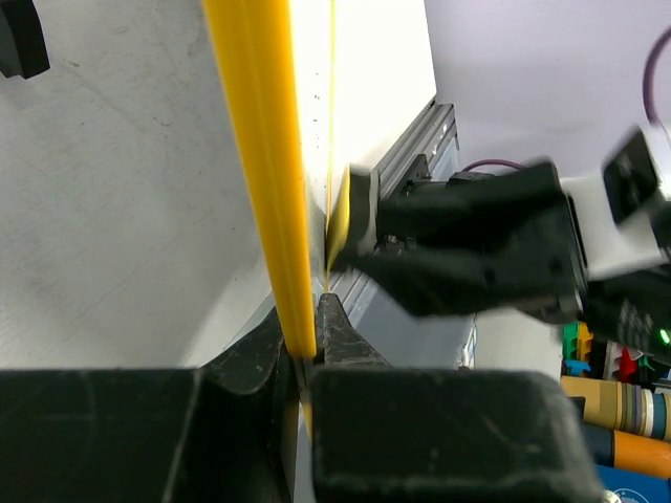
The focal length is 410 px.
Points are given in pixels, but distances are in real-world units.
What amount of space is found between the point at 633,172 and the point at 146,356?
0.288 meters

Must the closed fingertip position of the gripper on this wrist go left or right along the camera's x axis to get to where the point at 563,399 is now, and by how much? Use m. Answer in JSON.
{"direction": "right", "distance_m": 0.025}

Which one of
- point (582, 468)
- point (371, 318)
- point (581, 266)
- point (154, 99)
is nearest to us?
point (582, 468)

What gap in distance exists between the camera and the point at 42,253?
0.640ft

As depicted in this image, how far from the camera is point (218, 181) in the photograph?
0.954ft

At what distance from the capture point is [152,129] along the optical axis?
0.795ft

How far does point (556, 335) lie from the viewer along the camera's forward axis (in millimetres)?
2779

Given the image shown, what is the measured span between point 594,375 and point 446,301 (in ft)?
9.945

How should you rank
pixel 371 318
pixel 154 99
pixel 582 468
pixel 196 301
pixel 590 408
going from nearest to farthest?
pixel 582 468
pixel 154 99
pixel 196 301
pixel 371 318
pixel 590 408

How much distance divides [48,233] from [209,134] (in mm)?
123

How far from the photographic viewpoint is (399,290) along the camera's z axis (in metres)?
0.250

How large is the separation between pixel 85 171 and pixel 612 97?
2.490 ft

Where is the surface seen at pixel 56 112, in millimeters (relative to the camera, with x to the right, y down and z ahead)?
(-131, -69, 197)

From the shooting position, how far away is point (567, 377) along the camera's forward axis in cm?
259.0

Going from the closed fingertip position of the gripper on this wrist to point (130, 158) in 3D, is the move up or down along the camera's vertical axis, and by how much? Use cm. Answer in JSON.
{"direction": "up", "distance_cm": 7.2}

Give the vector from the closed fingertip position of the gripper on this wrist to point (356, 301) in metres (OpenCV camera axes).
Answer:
(0.040, 0.036, 0.334)

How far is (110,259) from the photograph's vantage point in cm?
22.5

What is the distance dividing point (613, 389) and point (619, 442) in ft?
1.349

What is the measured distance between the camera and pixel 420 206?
0.243 m

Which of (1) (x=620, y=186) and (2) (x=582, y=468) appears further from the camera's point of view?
(1) (x=620, y=186)

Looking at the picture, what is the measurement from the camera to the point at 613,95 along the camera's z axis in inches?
25.59

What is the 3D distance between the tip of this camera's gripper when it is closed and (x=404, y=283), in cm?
10.5

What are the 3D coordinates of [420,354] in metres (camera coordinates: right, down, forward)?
(0.162, 0.172, 0.715)

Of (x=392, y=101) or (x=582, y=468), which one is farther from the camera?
(x=392, y=101)

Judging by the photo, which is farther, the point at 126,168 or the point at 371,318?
the point at 371,318

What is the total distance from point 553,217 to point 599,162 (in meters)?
0.619

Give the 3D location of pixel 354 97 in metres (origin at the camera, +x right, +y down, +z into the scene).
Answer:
(0.030, -0.176, 0.457)
